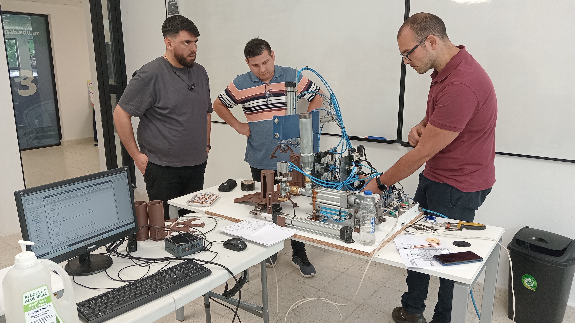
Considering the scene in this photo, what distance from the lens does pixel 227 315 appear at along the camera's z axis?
2463 mm

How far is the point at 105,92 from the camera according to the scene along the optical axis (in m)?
4.58

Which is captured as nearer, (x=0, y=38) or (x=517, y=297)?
(x=517, y=297)

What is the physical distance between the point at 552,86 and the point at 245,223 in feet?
6.62

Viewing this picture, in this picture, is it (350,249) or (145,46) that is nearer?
(350,249)

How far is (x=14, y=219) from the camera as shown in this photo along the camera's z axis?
12.3 ft

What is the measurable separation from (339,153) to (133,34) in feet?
11.5

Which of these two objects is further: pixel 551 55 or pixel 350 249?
pixel 551 55

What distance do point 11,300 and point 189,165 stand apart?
69.8 inches

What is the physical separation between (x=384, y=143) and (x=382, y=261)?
4.95ft

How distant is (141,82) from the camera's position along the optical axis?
2.43 metres

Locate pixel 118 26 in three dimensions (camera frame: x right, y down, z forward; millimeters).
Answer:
(-2043, -1642, 4625)

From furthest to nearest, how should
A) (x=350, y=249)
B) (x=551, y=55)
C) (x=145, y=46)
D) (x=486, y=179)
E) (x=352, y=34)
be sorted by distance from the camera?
(x=145, y=46) > (x=352, y=34) > (x=551, y=55) > (x=486, y=179) > (x=350, y=249)

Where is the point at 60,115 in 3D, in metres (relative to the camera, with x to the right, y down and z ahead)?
(-4.62, -0.93, 7.80)

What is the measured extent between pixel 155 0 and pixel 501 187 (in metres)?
3.86

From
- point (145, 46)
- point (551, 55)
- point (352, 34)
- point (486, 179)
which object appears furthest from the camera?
point (145, 46)

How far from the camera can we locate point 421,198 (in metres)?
2.23

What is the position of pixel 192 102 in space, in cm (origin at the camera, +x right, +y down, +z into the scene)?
(-66, -41, 263)

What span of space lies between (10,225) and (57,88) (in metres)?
4.87

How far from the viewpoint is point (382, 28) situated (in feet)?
9.19

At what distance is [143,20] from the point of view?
4387mm

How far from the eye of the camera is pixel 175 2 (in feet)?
13.3

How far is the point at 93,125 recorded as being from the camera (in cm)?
826
